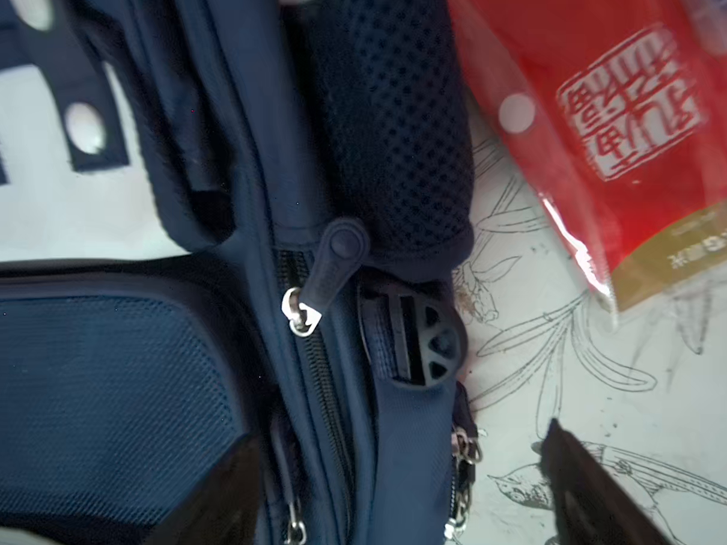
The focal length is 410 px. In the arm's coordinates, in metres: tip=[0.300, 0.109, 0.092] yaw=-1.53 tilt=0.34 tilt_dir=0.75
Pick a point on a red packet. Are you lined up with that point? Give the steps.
Red packet: pixel (628, 93)
Spot straight below the gripper: (416, 393)
Offset right in the picture ≈ 0.061 m
Offset up in the picture ≈ 0.081 m
Picture right, in the arm's axes = (cos(yaw), sin(yaw)) = (cos(-1.53), sin(-1.53)) = (0.041, -0.999)
Picture up, in the arm's axes = (-sin(yaw), cos(yaw)) = (0.999, 0.041)
Move = offset right × picture right + offset up × picture up = 0.061 × (0.041, -0.999) + 0.081 × (0.999, 0.041) = (0.083, -0.058) m
Goal = tip + move = (0.300, 0.109) + (0.083, -0.058) = (0.383, 0.051) m
Distance to move = √(0.083² + (-0.058)²) = 0.101 m
Lined up (within 0.02 m)? 0.101 ≥ 0.02, so no
